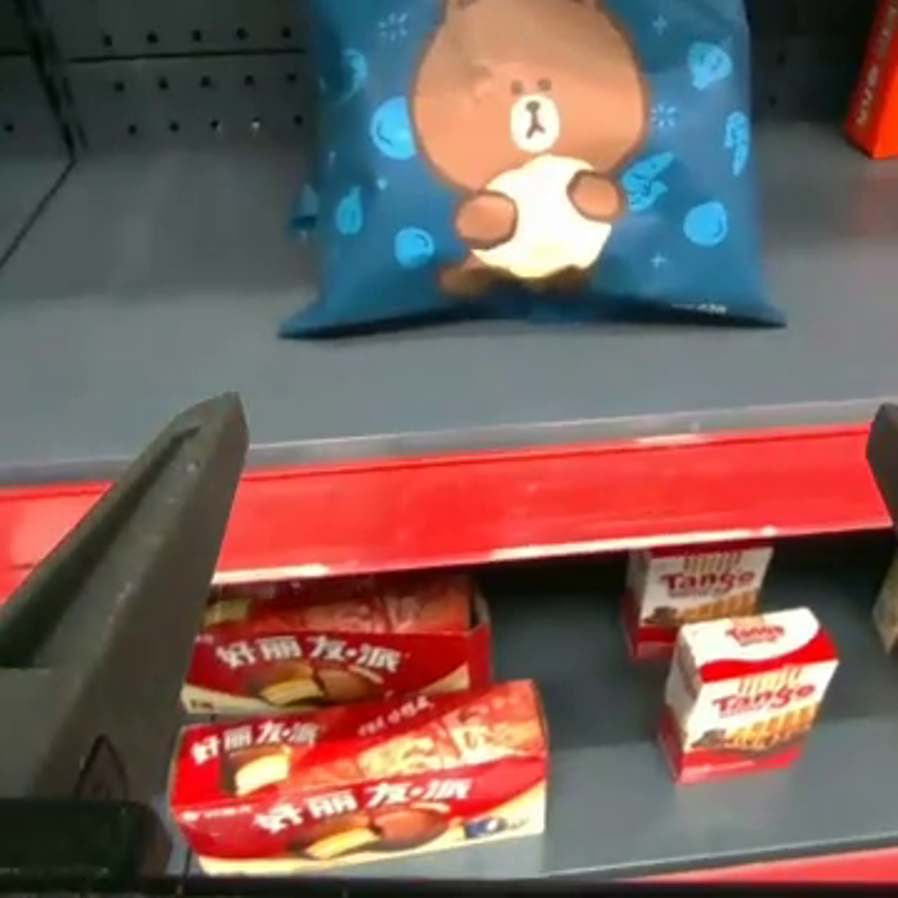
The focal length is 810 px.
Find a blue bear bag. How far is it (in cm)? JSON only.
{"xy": [535, 185], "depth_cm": 29.8}
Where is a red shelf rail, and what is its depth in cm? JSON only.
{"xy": [699, 487], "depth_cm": 30.3}
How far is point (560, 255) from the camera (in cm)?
31.1
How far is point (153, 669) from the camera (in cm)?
9.0
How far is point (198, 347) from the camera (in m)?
0.334
